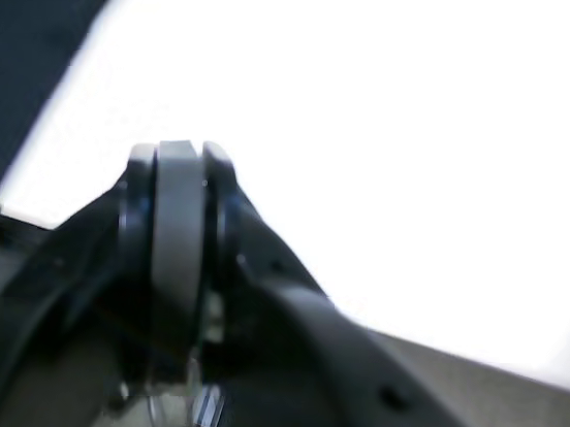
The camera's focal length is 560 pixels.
Which one's further back, the spot at pixel <415, 419> or the spot at pixel <569, 29>?
(a) the spot at pixel <569, 29> (b) the spot at pixel <415, 419>
Answer: a
Which one's further back, the spot at pixel <327, 54> or the spot at pixel <381, 405>?
(a) the spot at pixel <381, 405> (b) the spot at pixel <327, 54>
Answer: b
Which one's further back, the spot at pixel <209, 67> or the spot at pixel <273, 198>?
(a) the spot at pixel <273, 198> (b) the spot at pixel <209, 67>
Answer: b
Work out how far the spot at pixel <277, 66> is from the camera's viewpoint.
(a) 15 cm (b) 21 cm (c) 31 cm
Answer: c
what is distance between the spot at pixel <381, 405> and the spot at pixel <569, 29>
(a) 35 cm (b) 8 cm (c) 13 cm (d) 21 cm
Answer: d
